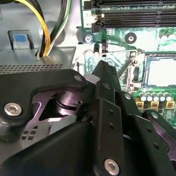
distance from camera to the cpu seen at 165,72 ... 20.6 centimeters
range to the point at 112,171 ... 6.2 centimeters
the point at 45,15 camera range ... 19.8 centimeters
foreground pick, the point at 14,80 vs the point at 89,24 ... the point at 14,80
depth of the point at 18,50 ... 21.7 centimeters
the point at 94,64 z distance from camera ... 21.4 centimeters
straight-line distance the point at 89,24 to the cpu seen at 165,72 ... 9.6 centimeters
